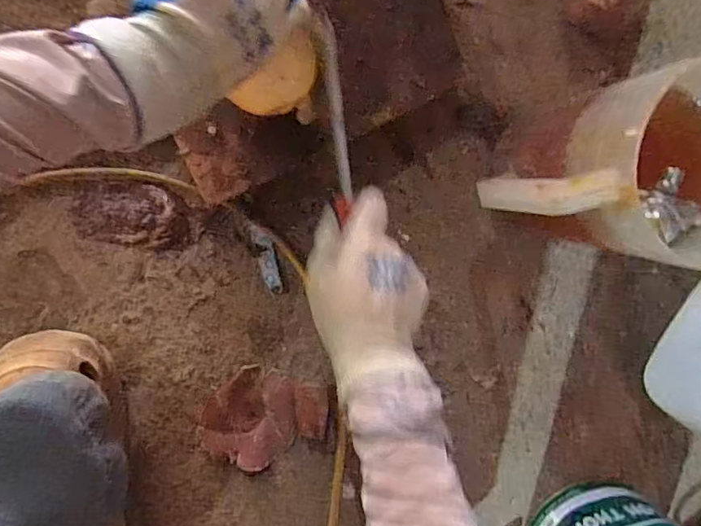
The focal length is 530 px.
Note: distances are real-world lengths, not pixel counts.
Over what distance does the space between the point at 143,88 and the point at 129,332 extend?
0.919 feet

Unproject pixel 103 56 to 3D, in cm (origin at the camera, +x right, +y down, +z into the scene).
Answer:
(-12.3, -10.3, 25.4)

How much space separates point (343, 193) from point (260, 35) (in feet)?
0.424

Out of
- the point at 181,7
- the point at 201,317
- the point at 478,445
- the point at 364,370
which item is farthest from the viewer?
the point at 478,445

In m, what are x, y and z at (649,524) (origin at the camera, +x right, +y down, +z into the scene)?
(0.264, 0.232, 0.487)

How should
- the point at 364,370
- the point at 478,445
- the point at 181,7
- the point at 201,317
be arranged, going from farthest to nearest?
the point at 478,445, the point at 201,317, the point at 364,370, the point at 181,7

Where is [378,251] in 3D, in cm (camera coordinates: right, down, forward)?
(1.9, -0.9, 38.1)

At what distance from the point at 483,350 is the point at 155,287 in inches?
12.81

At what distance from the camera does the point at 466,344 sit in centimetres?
53.6

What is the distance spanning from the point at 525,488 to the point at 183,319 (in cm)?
38.8

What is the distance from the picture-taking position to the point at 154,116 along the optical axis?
0.939 feet

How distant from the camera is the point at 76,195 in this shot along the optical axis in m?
0.464

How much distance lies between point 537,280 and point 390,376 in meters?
0.260

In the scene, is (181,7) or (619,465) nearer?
(181,7)

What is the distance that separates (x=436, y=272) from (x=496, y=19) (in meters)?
0.252

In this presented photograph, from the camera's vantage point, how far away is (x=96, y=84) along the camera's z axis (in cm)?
24.8

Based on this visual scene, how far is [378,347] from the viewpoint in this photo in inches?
14.35

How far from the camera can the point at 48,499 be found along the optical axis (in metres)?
0.280

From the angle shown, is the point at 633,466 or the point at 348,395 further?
the point at 633,466

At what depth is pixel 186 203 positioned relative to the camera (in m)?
0.473

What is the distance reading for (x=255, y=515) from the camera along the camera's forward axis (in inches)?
20.45

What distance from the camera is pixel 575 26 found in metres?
0.512
